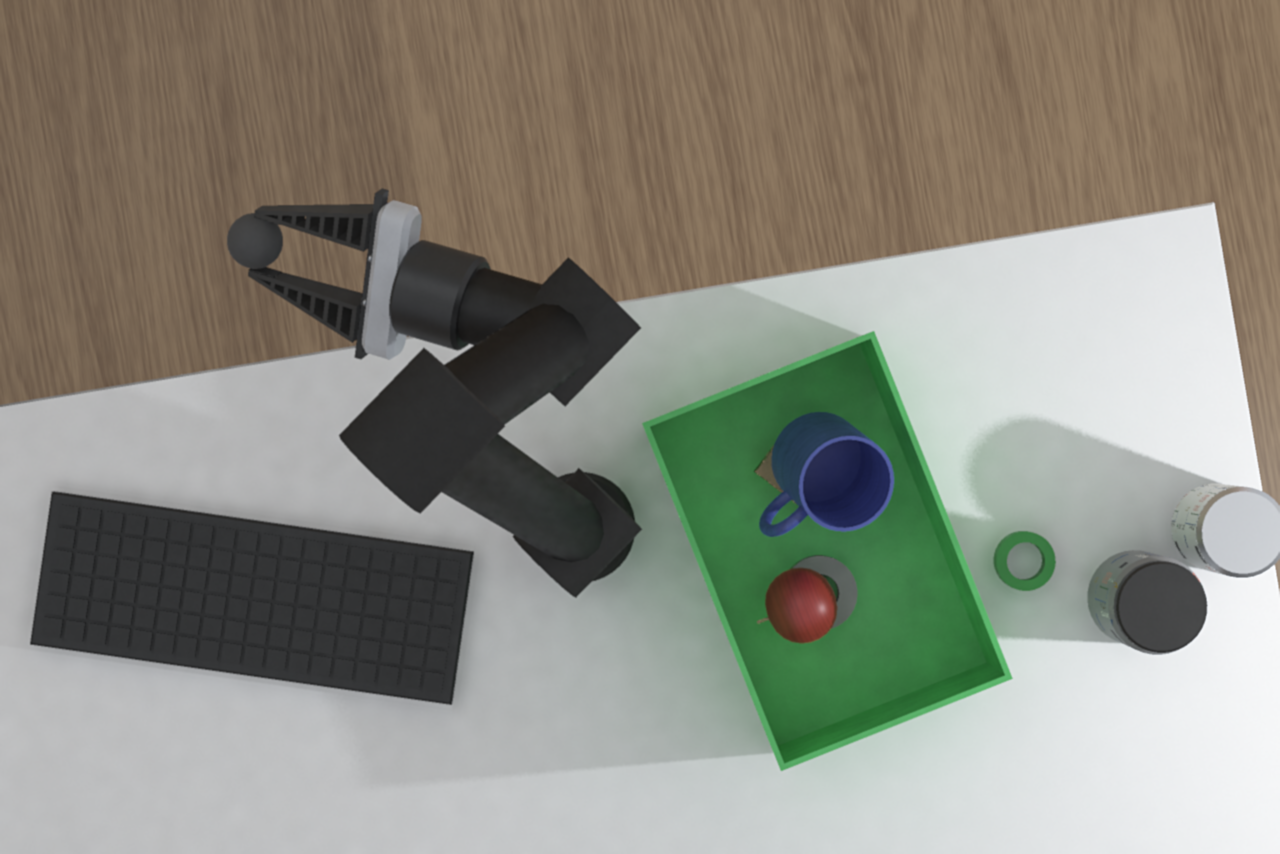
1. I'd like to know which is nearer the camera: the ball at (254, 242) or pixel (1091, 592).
The ball at (254, 242)
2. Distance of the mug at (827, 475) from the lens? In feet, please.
~7.4 feet
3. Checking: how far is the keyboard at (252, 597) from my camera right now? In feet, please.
~7.4 feet
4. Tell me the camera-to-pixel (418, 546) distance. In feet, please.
~7.4 feet
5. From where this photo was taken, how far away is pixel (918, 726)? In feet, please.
~7.5 feet
